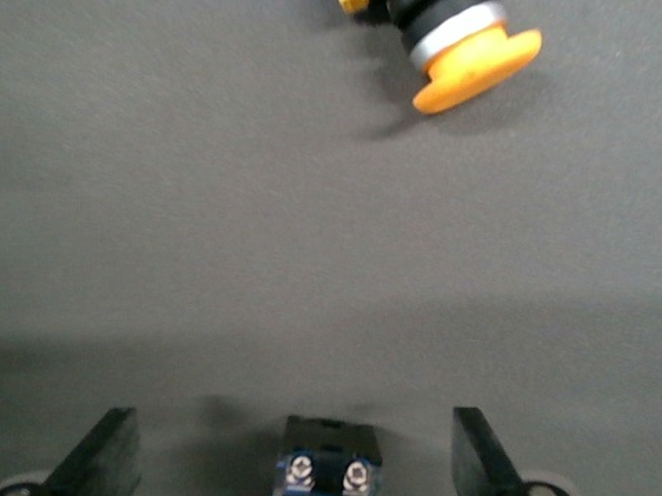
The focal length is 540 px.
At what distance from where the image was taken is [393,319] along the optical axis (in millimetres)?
178

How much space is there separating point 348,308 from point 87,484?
90 mm

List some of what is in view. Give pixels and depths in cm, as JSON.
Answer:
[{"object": "blue-based button", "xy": [325, 491], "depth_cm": 15.2}]

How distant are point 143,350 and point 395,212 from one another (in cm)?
9.5

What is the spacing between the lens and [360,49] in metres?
0.170

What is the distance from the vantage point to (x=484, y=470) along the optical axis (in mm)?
118

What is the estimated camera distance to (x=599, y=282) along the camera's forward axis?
7.00 inches

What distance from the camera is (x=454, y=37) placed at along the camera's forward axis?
144 mm

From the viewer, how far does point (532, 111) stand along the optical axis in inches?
6.79

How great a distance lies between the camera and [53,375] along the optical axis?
0.177 m

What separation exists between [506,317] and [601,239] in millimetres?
40

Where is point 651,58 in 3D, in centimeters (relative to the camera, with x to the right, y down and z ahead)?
(10.3, -6.1, 17.1)

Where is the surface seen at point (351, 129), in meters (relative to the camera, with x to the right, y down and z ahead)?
(0.007, -0.038, 0.172)

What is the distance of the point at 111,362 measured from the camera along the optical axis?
0.581 feet

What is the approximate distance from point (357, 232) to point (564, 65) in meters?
0.086
